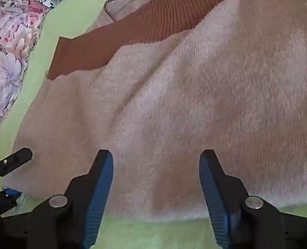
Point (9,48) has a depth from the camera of 57.4 cm.
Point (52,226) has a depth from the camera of 6.9 cm.
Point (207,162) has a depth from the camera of 10.9 cm.
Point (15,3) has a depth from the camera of 58.1 cm.
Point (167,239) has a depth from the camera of 16.3 cm.
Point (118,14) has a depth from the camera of 34.3 cm.
